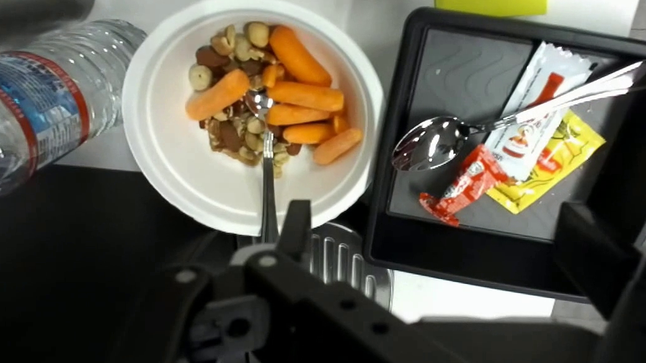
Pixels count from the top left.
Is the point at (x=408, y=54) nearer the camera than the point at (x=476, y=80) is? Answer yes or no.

yes

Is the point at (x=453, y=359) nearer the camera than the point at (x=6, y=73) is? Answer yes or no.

yes

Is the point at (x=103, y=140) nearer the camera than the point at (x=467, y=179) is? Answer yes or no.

no

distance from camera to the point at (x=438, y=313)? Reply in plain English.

Somewhere near 15 in.

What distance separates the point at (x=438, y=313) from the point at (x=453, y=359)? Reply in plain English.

Just about 13 in.

